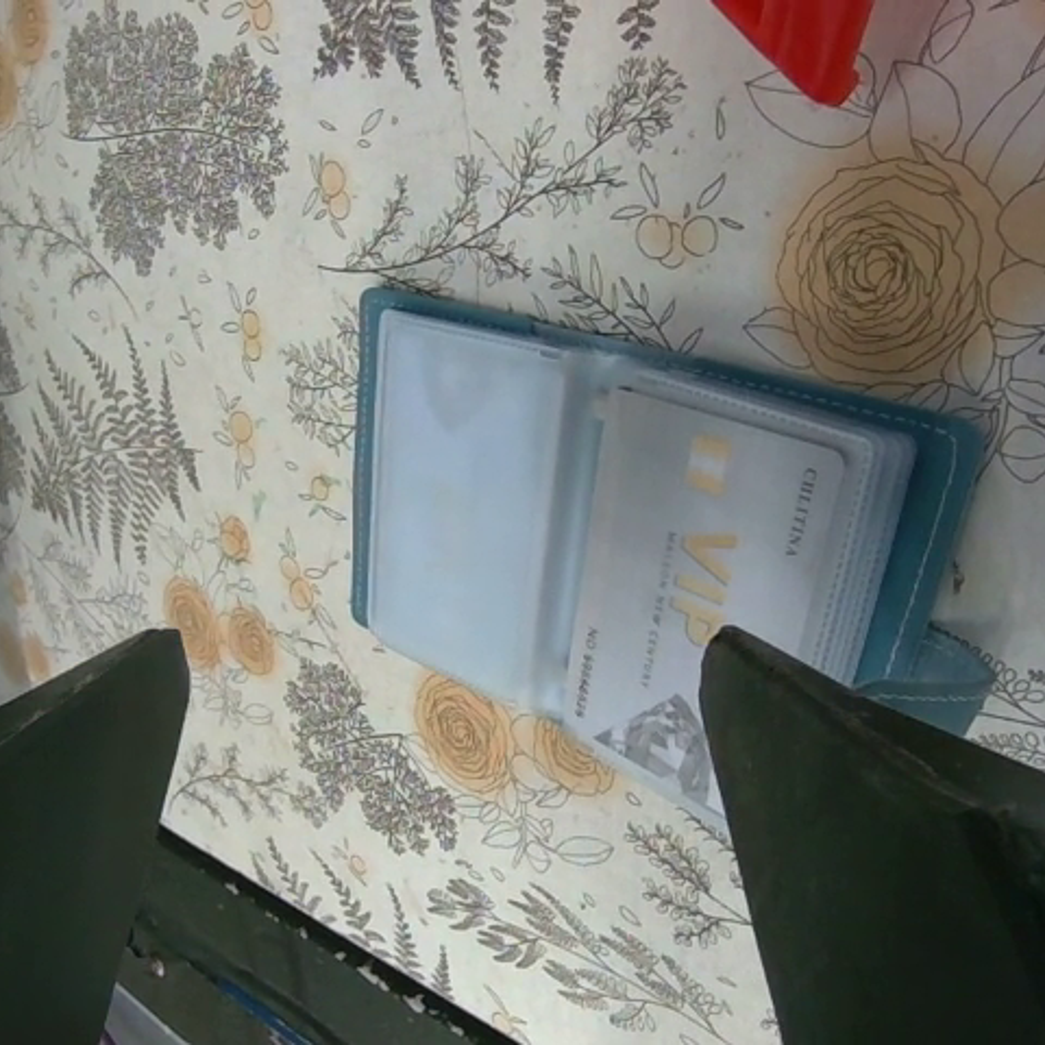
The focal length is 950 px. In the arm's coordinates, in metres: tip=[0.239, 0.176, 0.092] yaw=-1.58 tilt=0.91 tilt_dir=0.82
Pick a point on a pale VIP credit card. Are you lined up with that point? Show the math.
Pale VIP credit card: at (715, 506)
Spot straight below the gripper: (682, 539)
Error right in the image ≈ 0.008 m
Error up in the image ≈ 0.009 m
Image right, in the arm's axes = (cos(yaw), sin(yaw)) = (cos(-1.58), sin(-1.58)) = (-0.009, -1.000)
Image up, in the arm's axes = (-sin(yaw), cos(yaw)) = (1.000, -0.009)
Move = error right × image right + error up × image up = 0.008 × (-0.009, -1.000) + 0.009 × (1.000, -0.009) = (0.009, -0.008) m
New position = tip + move = (0.239, 0.176) + (0.009, -0.008) = (0.248, 0.168) m
Distance to move = √(0.009² + (-0.008)²) = 0.012 m
Lined up (within 0.02 m)? 0.012 < 0.02, so yes
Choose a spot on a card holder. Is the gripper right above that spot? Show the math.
Card holder: at (484, 382)
Spot straight below the gripper: (682, 539)
Error right in the image ≈ -0.055 m
Error up in the image ≈ 0.028 m
Image right, in the arm's axes = (cos(yaw), sin(yaw)) = (cos(-1.58), sin(-1.58)) = (-0.009, -1.000)
Image up, in the arm's axes = (-sin(yaw), cos(yaw)) = (1.000, -0.009)
Move = error right × image right + error up × image up = -0.055 × (-0.009, -1.000) + 0.028 × (1.000, -0.009) = (0.028, 0.055) m
New position = tip + move = (0.239, 0.176) + (0.028, 0.055) = (0.267, 0.231) m
Distance to move = √(0.028² + 0.055²) = 0.062 m
Lined up (within 0.02 m)? 0.062 ≥ 0.02, so no
